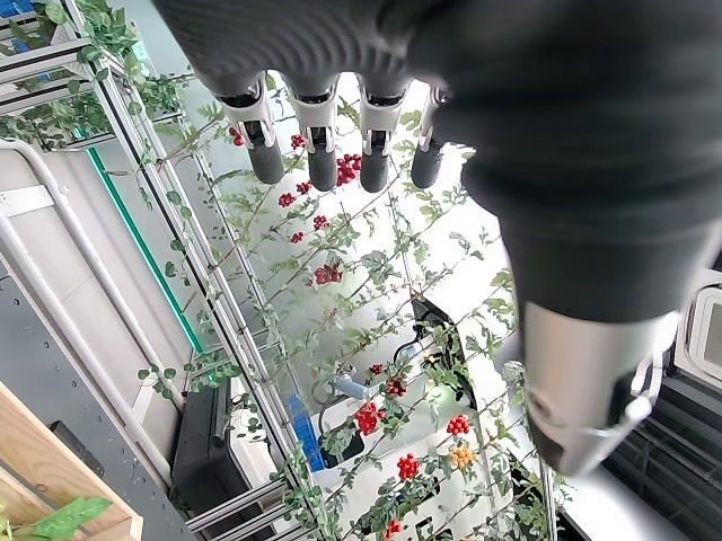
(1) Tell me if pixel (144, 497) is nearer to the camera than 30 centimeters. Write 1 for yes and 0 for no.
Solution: 0
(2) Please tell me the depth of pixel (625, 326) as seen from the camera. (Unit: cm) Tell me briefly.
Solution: Approximately 6.6 centimeters.
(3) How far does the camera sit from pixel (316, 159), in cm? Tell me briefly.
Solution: 17.1 centimeters from the camera.
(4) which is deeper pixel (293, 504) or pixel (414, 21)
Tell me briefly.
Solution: Looks like pixel (293, 504).
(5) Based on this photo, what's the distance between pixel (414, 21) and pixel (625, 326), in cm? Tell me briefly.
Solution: Approximately 6.6 centimeters.
